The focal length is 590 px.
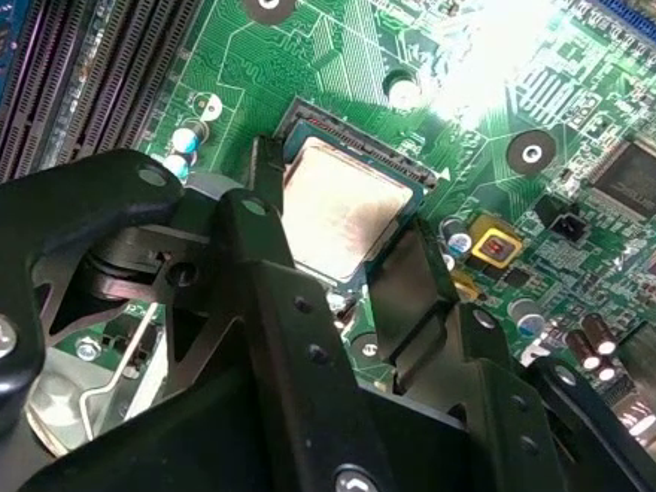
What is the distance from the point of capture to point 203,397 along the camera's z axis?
2.83 inches

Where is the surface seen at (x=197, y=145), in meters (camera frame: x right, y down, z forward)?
(-0.032, -0.025, 0.142)

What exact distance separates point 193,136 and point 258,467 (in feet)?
0.30

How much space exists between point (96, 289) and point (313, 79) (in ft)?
0.24

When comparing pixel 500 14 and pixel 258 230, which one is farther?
pixel 500 14

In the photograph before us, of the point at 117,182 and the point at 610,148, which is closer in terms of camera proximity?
the point at 117,182

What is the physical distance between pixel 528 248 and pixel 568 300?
0.02 m

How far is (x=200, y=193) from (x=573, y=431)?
0.282ft

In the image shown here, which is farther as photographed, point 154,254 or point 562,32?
point 562,32

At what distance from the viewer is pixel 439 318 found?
129 mm

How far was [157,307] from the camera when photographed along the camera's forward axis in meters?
0.17

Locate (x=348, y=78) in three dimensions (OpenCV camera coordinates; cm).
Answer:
(0.5, -4.0, 14.1)

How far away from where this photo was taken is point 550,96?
0.476 feet

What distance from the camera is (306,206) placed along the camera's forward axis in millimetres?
149

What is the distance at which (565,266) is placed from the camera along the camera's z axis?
17.2 cm

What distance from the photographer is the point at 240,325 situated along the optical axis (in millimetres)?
87

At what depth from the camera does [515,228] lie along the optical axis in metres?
0.16

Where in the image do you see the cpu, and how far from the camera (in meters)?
(342, 196), 0.148 meters
